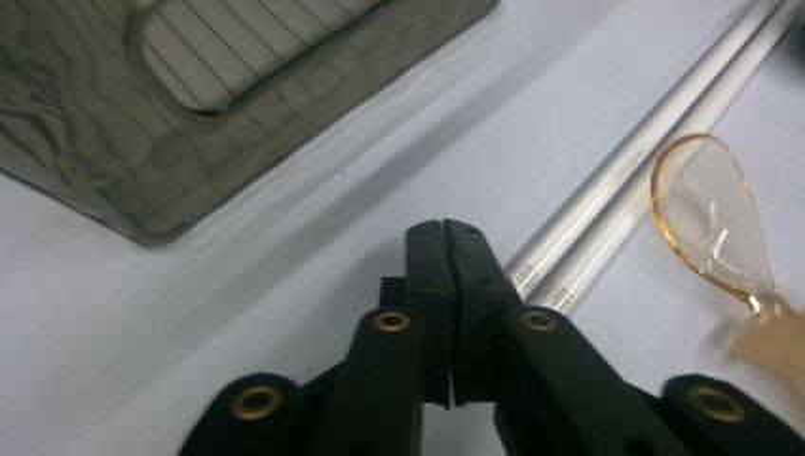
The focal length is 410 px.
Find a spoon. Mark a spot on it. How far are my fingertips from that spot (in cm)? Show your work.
Where the fingertips would meet: pixel (437, 255), depth ~ 11.4 cm
Spoon: pixel (703, 202), depth ~ 12.2 cm
Ahead = object depth - fingertip depth = 12.2 - 11.4 = 0.8 cm
Right of the fingertips ~ 8.0 cm
Down from the fingertips ~ -1.5 cm
Total distance = sqrt(ahead**2 + right**2 + down**2) = sqrt(0.8**2 + 8.0**2 + (-1.5)**2) = 8.2 cm
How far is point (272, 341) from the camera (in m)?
0.112
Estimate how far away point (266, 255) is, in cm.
12.1
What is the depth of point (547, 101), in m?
0.137
